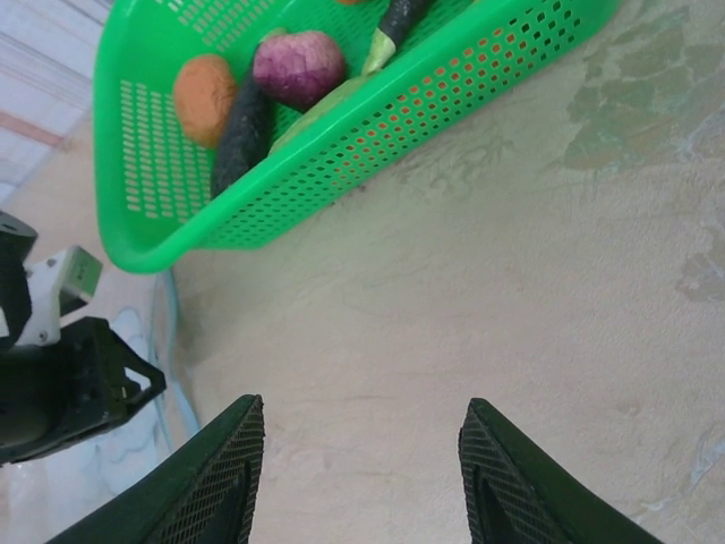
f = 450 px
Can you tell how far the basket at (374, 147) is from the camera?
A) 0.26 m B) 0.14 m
A) 0.26 m
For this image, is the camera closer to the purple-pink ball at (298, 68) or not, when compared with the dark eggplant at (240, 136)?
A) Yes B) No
A) Yes
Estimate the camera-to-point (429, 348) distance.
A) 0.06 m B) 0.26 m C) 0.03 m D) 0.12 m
B) 0.26 m
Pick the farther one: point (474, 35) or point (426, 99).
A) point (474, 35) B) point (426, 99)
B) point (426, 99)
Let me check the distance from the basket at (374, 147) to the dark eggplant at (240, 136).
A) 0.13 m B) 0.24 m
A) 0.13 m
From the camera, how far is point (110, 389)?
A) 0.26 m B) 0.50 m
A) 0.26 m
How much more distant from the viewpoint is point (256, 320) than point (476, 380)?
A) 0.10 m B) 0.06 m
A) 0.10 m
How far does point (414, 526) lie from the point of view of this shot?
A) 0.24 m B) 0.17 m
A) 0.24 m
